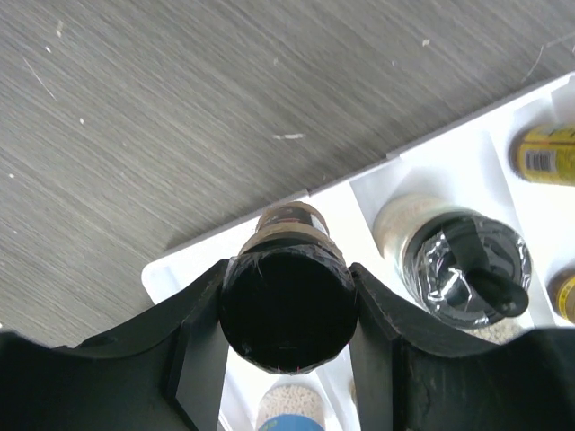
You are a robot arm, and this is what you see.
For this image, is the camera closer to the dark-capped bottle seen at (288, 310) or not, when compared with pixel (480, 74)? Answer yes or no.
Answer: Yes
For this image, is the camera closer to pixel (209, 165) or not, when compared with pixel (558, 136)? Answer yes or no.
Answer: No
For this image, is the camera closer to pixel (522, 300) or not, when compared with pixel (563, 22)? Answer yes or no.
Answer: Yes
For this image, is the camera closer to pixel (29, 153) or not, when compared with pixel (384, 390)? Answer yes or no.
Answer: No
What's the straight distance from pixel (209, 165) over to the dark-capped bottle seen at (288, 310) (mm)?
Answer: roughly 215 mm
